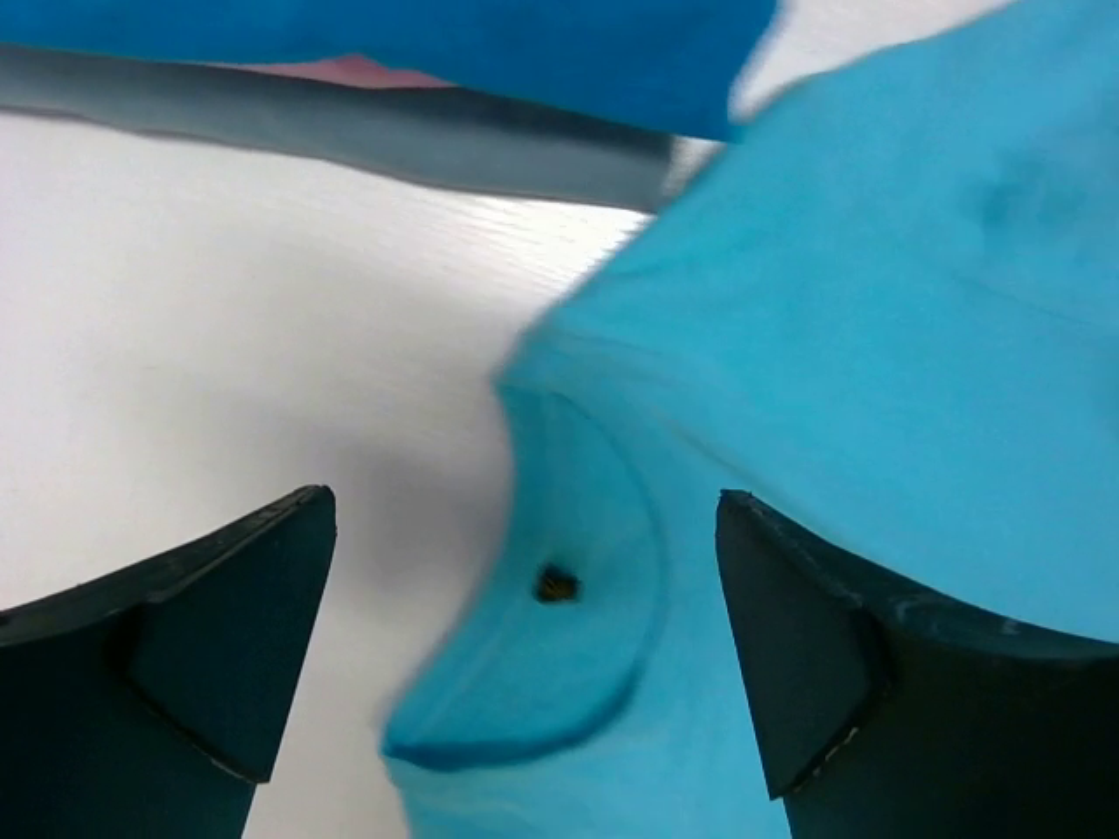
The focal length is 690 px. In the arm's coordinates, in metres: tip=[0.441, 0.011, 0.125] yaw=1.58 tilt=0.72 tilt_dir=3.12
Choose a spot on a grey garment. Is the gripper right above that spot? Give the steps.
Grey garment: pixel (451, 138)
Going straight down, the gripper lands at: (528, 421)
Offset right in the picture ~ -0.023 m
Offset up in the picture ~ 0.096 m
Picture right, in the arm's axes = (cos(yaw), sin(yaw)) = (cos(1.58), sin(1.58)) = (-0.009, 1.000)
Picture up, in the arm's axes = (-sin(yaw), cos(yaw)) = (-1.000, -0.009)
Move = offset right * picture right + offset up * picture up = -0.023 * (-0.009, 1.000) + 0.096 * (-1.000, -0.009) = (-0.096, -0.024) m
Target = tip + move = (0.441, 0.011) + (-0.096, -0.024) = (0.345, -0.013) m
Length of the move = sqrt((-0.096)**2 + (-0.024)**2) = 0.099 m
Lined up (within 0.02 m)? 0.099 >= 0.02, so no
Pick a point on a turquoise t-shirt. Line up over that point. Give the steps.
Turquoise t-shirt: pixel (861, 332)
Going straight down, the gripper lands at: (528, 421)
Offset right in the picture ~ 0.121 m
Offset up in the picture ~ 0.033 m
Picture right, in the arm's axes = (cos(yaw), sin(yaw)) = (cos(1.58), sin(1.58)) = (-0.009, 1.000)
Picture up, in the arm's axes = (-sin(yaw), cos(yaw)) = (-1.000, -0.009)
Move = offset right * picture right + offset up * picture up = 0.121 * (-0.009, 1.000) + 0.033 * (-1.000, -0.009) = (-0.034, 0.121) m
Target = tip + move = (0.441, 0.011) + (-0.034, 0.121) = (0.407, 0.132) m
Length of the move = sqrt((-0.034)**2 + 0.121**2) = 0.126 m
Lined up before moving (within 0.02 m)? 0.126 >= 0.02, so no
